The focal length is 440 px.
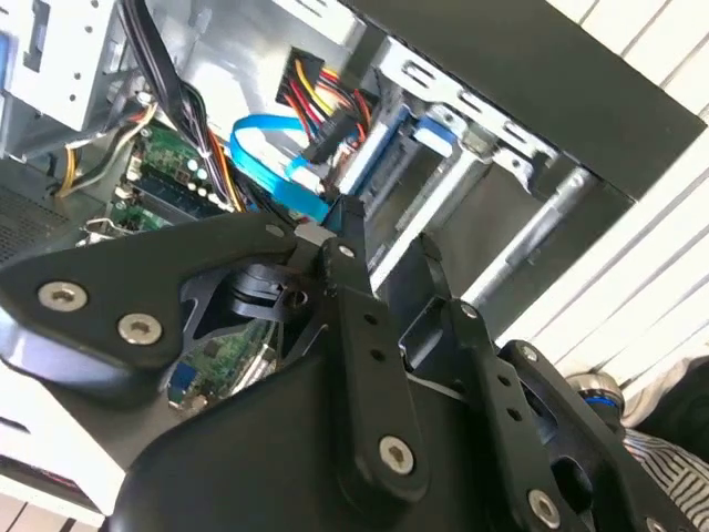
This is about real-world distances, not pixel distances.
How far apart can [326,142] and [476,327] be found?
8.7 cm

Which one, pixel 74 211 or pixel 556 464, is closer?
pixel 556 464

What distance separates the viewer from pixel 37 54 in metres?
0.179

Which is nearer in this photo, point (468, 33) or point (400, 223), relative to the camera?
point (468, 33)

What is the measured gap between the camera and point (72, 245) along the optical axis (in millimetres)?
356

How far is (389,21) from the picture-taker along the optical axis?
15.5 centimetres

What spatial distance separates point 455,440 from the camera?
84mm

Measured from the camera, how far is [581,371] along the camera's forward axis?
17.54 inches

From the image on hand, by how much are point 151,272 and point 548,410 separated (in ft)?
0.315

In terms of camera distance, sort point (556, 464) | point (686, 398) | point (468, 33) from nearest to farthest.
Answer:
point (556, 464), point (468, 33), point (686, 398)

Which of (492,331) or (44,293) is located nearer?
(44,293)

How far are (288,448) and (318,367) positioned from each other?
0.066ft

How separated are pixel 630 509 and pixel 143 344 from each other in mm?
91

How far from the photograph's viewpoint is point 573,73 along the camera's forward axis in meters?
0.158

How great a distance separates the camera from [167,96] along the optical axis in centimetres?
23.3

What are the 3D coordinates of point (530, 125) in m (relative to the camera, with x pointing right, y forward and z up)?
(0.068, 0.167, 0.052)

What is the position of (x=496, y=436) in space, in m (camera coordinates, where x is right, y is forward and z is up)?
(0.026, 0.080, -0.032)

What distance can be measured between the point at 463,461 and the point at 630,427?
87.1cm

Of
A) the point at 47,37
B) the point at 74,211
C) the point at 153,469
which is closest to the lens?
the point at 153,469

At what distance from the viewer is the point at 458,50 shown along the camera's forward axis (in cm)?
15.7

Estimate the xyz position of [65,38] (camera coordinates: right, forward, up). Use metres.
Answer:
(-0.116, 0.175, 0.091)

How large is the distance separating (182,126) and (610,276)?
1.214 feet

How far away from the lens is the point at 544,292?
202 millimetres
